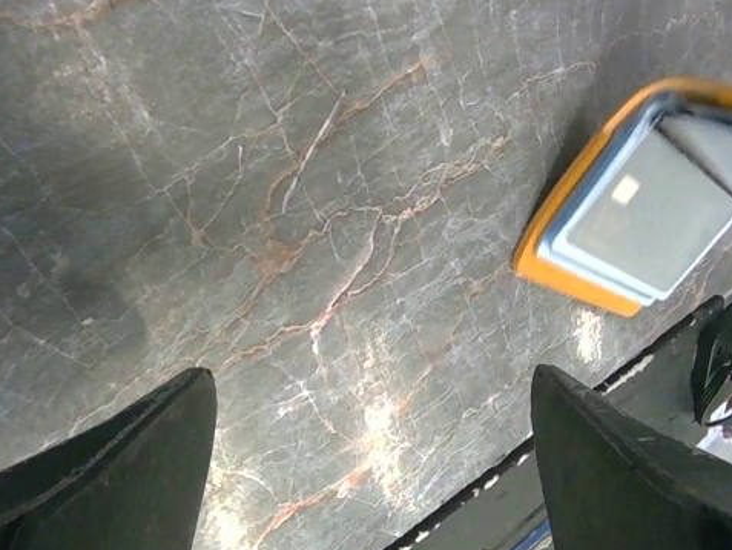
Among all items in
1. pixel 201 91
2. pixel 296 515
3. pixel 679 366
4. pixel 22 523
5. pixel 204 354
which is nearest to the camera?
pixel 22 523

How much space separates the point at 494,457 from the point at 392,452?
2.63 inches

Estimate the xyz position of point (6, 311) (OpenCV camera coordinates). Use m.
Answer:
(-0.073, 0.007, 0.136)

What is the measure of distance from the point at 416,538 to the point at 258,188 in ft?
0.55

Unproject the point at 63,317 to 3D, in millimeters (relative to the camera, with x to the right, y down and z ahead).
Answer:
(-66, 9, 145)

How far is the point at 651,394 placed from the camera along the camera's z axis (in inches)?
14.37

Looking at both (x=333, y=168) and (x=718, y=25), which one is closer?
(x=333, y=168)

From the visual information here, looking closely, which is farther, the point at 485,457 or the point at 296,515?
the point at 485,457

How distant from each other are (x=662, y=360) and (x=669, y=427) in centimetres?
5.9

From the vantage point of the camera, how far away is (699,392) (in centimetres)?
39.9

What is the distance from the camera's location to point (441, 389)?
24.0 cm

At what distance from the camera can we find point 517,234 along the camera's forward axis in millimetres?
239

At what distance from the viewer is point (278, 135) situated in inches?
6.44

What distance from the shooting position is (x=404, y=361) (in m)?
0.22

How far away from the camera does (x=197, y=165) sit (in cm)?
15.3

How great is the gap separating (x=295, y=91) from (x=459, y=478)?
17.4 centimetres

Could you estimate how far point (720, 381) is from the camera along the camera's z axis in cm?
40.8

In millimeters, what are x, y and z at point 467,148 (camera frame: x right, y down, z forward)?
(32, -39, 207)

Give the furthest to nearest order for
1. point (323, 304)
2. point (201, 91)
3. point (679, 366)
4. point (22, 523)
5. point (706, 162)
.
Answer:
point (679, 366) → point (706, 162) → point (323, 304) → point (201, 91) → point (22, 523)

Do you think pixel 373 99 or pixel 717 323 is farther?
pixel 717 323

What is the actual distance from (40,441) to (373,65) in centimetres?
12.2

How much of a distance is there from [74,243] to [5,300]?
0.058ft

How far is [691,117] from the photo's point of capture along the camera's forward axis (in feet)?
0.71
